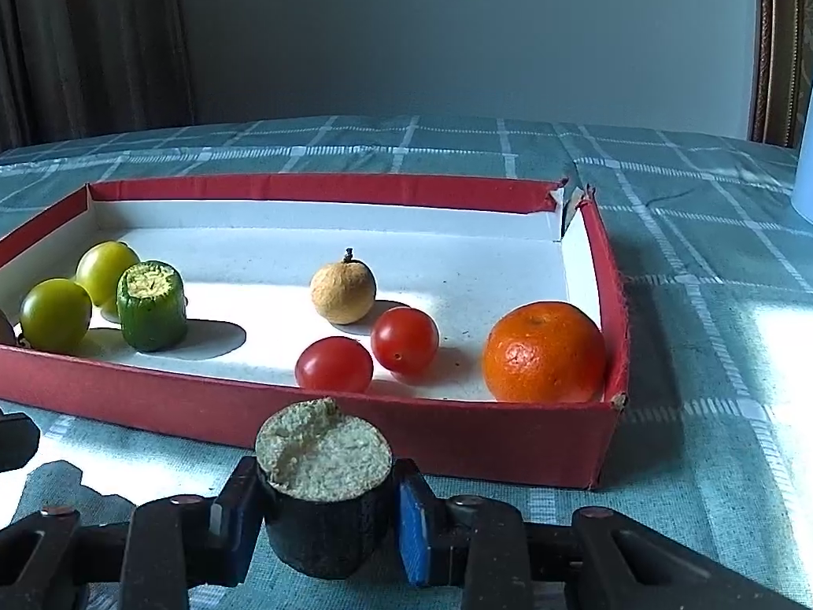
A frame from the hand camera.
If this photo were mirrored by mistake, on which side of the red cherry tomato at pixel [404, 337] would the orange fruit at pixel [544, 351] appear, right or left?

left

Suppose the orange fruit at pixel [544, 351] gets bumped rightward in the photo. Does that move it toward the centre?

no

